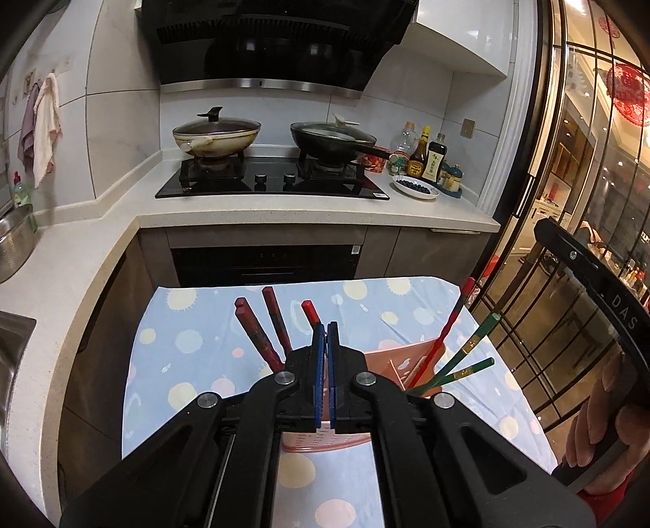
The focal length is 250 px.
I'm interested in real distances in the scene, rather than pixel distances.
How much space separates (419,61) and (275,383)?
1446 mm

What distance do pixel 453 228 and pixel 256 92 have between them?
0.99 m

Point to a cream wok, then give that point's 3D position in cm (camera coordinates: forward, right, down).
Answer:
(215, 136), at (63.6, -33.2, -38.5)

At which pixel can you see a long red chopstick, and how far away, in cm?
(445,330), 25.1 cm

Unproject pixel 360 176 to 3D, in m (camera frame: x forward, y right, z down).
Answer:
(0.881, 0.131, -0.323)

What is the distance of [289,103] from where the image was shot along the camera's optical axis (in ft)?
3.10

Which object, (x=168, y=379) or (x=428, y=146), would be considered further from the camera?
(x=428, y=146)

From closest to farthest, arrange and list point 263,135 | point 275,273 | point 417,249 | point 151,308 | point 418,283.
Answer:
1. point 151,308
2. point 418,283
3. point 275,273
4. point 417,249
5. point 263,135

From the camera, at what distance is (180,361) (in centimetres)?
31.5

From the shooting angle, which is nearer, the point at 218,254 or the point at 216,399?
the point at 216,399

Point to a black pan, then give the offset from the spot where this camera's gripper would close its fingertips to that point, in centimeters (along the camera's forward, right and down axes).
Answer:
(333, 140), offset (61.1, 2.6, -43.3)

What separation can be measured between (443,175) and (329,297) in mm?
927

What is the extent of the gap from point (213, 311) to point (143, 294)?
1.281 ft

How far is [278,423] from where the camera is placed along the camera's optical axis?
6.5 centimetres

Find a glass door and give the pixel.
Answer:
(569, 203)

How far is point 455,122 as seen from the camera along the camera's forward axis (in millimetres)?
1045

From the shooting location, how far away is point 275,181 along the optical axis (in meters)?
0.79

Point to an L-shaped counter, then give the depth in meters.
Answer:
[284, 211], 0.642 meters

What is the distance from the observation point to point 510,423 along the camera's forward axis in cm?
28.6

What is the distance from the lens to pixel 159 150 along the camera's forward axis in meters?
0.89

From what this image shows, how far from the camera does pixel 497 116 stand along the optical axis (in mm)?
777

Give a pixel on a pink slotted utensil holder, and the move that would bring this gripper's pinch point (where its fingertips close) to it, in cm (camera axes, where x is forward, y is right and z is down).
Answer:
(386,364), offset (12.5, 6.8, 7.6)

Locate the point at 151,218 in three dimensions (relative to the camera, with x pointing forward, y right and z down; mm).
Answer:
(541, -463, -120)
